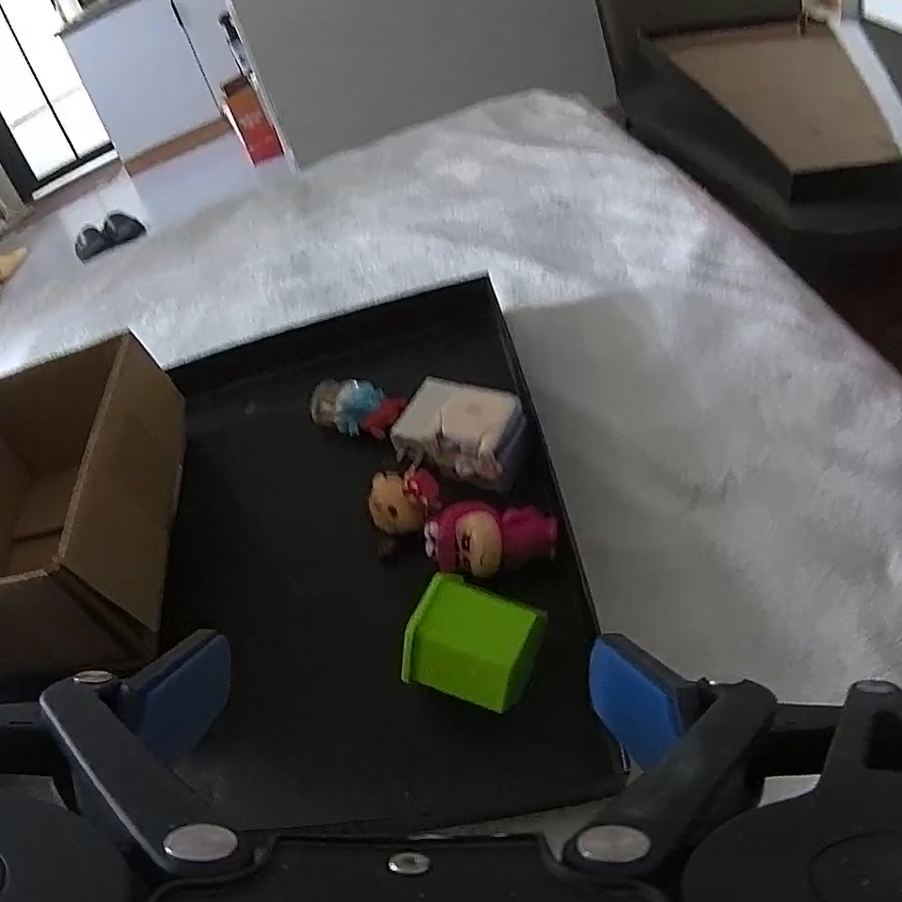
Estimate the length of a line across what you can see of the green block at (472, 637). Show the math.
True span ≈ 4.8 cm
Opposite edges: (453, 697), (488, 591)
Span in the image = √((488 - 453)² + (697 - 591)²) = 112 px
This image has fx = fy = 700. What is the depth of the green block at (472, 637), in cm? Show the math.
Distance = focal length · true span / span in the image = 700 · 4.8 / 112 = 30.0 cm
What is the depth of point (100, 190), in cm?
275.9
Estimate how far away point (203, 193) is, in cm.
224.4
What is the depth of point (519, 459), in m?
0.383
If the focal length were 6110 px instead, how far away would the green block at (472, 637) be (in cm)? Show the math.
Distance = focal length · true span / span in the image = 6110 · 4.8 / 112 = 261.9 cm
